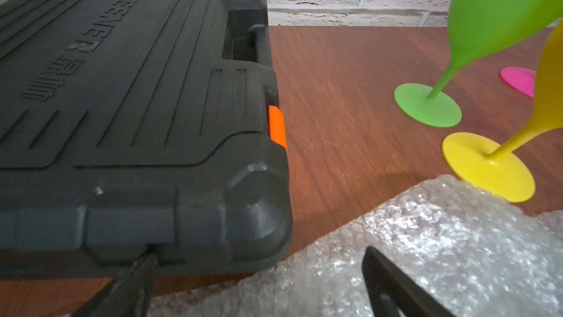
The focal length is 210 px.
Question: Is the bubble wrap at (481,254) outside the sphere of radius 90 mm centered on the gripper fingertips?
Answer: Yes.

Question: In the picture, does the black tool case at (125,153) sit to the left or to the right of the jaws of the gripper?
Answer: left

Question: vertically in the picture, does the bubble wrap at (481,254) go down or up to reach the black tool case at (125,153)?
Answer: up

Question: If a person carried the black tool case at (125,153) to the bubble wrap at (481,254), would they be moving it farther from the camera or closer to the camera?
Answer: farther

